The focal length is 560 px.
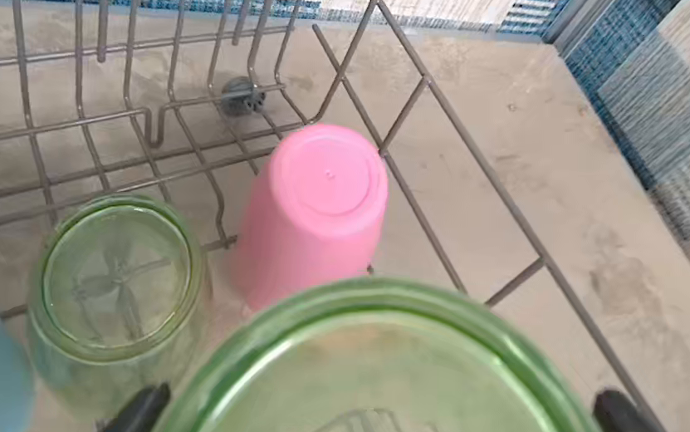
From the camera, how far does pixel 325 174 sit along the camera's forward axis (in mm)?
270

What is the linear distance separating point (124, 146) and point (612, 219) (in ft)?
1.50

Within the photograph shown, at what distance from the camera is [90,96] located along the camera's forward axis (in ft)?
1.37

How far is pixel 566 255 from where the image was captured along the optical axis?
0.51 meters

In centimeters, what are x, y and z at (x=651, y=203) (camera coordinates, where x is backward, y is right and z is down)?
(-59.7, 33.5, -1.6)

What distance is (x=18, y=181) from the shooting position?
371 mm

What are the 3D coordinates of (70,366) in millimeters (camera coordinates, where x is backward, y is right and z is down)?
(-224, -99, 48)

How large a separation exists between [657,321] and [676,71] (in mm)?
274

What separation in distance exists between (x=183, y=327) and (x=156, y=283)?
1.9 centimetres

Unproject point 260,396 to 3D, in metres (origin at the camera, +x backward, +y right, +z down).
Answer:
(-0.081, -0.011, 0.022)

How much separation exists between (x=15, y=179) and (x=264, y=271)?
19.1cm

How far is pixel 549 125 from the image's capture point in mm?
602

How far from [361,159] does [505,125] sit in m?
0.34

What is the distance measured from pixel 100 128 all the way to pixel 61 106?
3.1 cm

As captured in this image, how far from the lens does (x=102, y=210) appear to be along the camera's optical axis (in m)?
0.24

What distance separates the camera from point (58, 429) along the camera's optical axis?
32.0 cm

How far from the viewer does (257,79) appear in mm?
484

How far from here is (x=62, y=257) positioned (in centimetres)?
22.8
